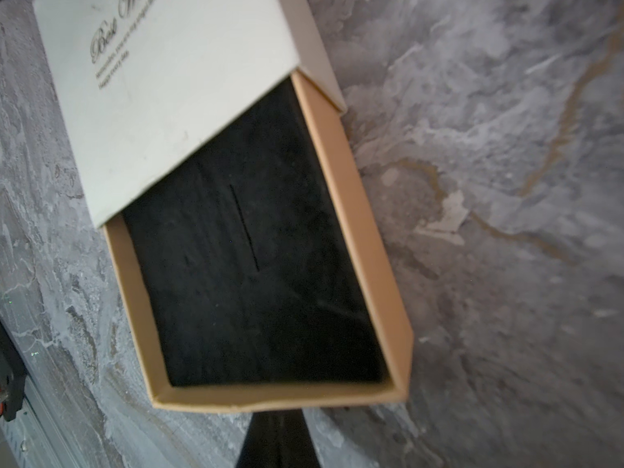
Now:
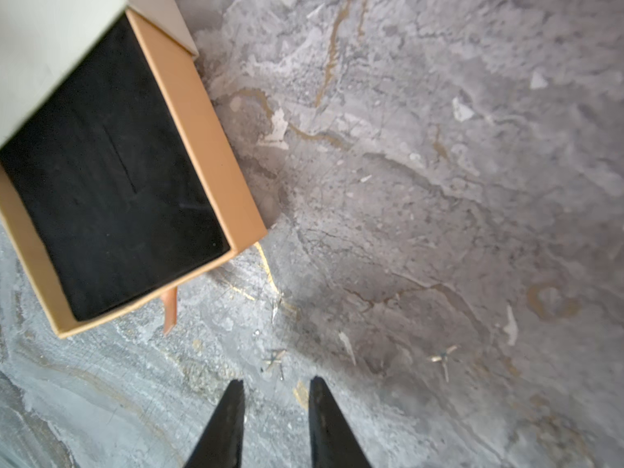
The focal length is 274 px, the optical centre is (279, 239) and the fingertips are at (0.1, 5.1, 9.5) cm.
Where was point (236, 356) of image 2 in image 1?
out of view
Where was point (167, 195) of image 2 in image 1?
[300, 285]
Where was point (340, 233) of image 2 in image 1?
[540, 379]
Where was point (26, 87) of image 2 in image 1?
[159, 151]
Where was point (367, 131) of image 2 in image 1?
[620, 244]
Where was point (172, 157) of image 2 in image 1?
[317, 241]
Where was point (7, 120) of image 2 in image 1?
[135, 182]
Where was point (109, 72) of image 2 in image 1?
[250, 131]
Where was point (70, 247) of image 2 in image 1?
[174, 305]
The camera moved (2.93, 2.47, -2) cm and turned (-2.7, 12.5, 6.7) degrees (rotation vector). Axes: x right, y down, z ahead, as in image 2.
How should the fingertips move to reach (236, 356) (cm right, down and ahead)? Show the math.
In image 1: out of view, so can't triangulate
Depth ≈ 12.7 cm
Right of the camera ≈ -2.0 cm
Down from the camera ≈ 5.0 cm
Offset = (right, down, depth) − fingertips = (-2.0, 5.0, 12.7) − (0.1, 5.1, 9.5) = (-2.1, -0.1, 3.2) cm
Between the fingers? no
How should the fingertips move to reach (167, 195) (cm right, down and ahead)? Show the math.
In image 1: (300, 285)
Lens distortion: small
With the camera's turn undone = (300, 285) rotated by (2.7, -12.5, -6.7) degrees = (245, 273)
Disparity in x = 245 − 167 = 78 px
Pixels from centre = 245 − 279 = -34 px
Depth = (focal length × move right − pixels from centre × move ahead) / disparity = (274 × 2.93 − (-34) × (-2)) / 78 = (802.82 − 68) / 78 = 734.82 / 78 = 9.4 cm
Right of the camera = (x − centre x) × depth / focal length = (167 − 279) × 9.4 / 274 = -3.8 cm
Down from the camera = (y − centre y) × depth / focal length = (195 − 239) × 9.4 / 274 = -1.5 cm
Offset = (right, down, depth) − fingertips = (-3.8, -1.5, 9.4) − (0.1, 5.1, 9.5) = (-3.9, -6.6, -0.1) cm
Between the fingers? no
